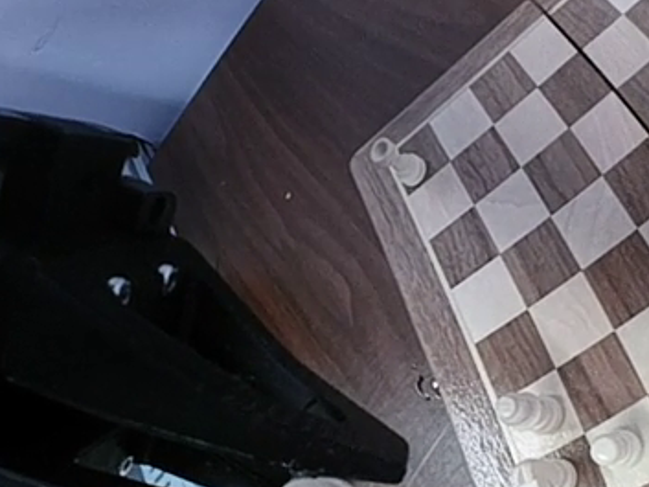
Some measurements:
Q: Report the depth difference of pixel (10,67) with respect to pixel (342,105). In cm, please. Just the number.
A: 11.3
Q: Give me the depth of pixel (444,125). In cm, please. Just the number.
A: 32.6
Q: Range to pixel (524,318) in cm? Just the number.
A: 26.4
Q: Camera-to-pixel (241,4) range in cm? Just the number.
A: 59.3
Q: Of pixel (309,228) and pixel (381,372), which sits deeper in the scene?
A: pixel (309,228)
Q: How much is the distance from pixel (444,125) to pixel (241,4) in cm? Just the number.
A: 35.2
